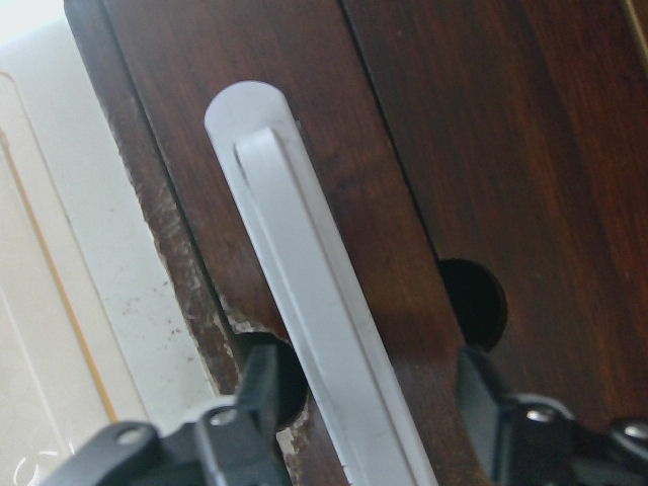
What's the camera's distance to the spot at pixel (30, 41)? 17.6 centimetres
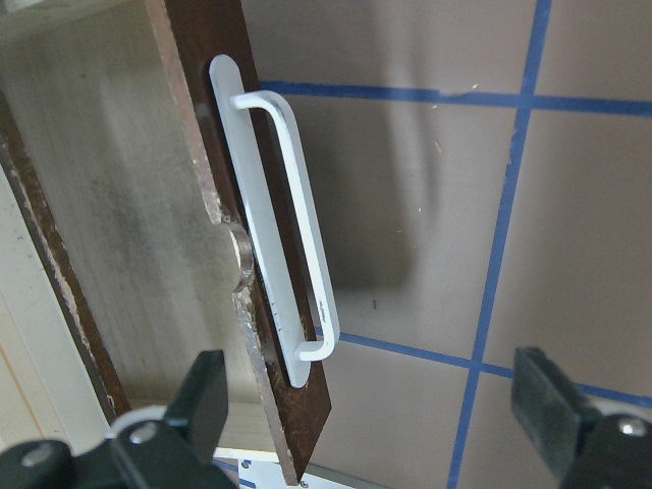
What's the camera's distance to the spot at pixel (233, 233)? 25.9 centimetres
